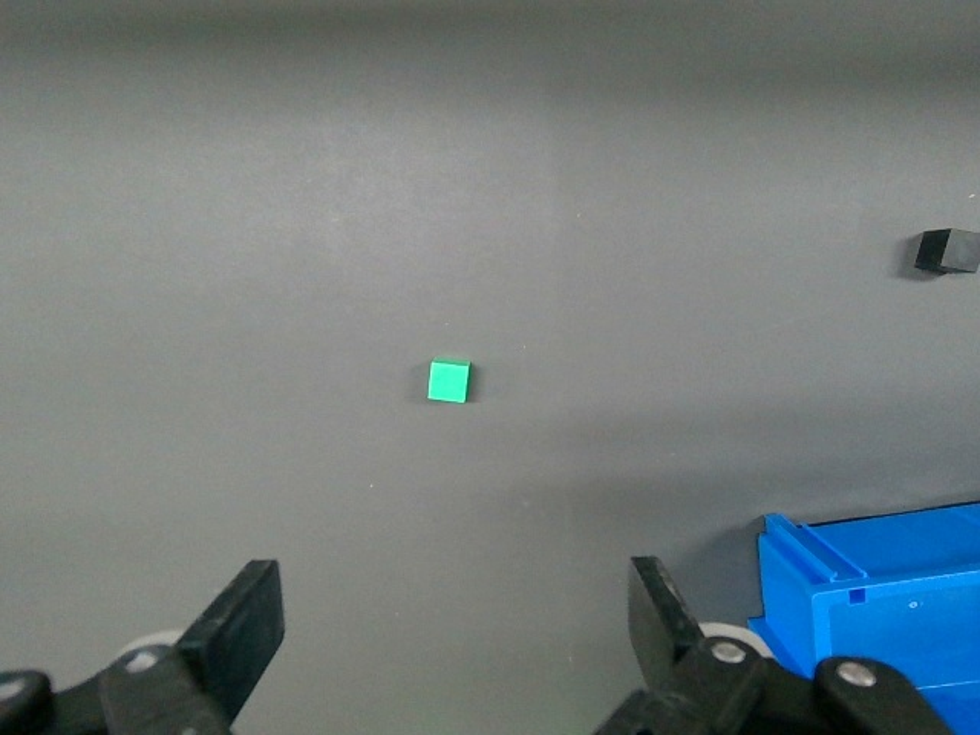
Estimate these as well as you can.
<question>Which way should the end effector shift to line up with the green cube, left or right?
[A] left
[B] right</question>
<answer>A</answer>
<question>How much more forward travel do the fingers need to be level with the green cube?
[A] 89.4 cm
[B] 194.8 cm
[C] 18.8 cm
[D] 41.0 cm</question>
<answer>D</answer>
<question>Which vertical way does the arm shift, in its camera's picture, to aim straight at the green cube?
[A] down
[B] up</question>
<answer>B</answer>
